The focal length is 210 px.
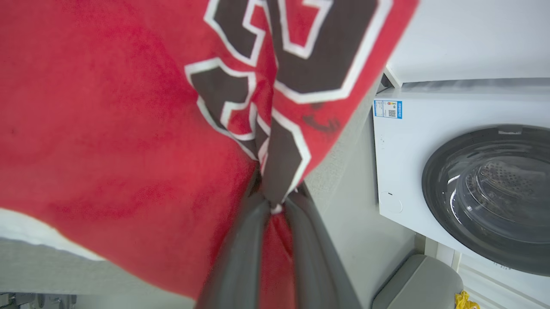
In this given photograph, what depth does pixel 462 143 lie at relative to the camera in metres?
0.636

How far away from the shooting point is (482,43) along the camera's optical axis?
20.98 inches

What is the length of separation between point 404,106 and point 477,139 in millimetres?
225

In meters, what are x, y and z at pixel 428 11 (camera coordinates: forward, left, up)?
(0.530, -0.405, 0.366)

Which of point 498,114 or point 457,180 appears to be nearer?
point 498,114

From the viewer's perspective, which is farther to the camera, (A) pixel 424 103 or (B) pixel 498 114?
(A) pixel 424 103

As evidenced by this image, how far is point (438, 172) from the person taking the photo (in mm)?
712

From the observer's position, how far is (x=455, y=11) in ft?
1.624

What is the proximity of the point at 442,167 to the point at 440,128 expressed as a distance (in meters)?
0.132

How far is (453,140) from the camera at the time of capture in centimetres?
65.4

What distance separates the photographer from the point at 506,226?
23.86 inches

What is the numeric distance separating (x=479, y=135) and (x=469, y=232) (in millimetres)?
318

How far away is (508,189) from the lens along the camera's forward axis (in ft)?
1.932

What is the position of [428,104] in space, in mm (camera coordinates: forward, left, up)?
(686, -512, 156)

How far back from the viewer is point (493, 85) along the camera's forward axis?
588 millimetres

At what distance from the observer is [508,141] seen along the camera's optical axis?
0.533 m

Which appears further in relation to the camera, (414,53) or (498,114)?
(414,53)

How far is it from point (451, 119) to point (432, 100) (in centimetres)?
8.4

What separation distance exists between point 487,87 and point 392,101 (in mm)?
256

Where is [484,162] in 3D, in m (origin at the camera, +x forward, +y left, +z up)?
(0.615, -0.641, -0.033)

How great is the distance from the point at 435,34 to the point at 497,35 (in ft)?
0.457
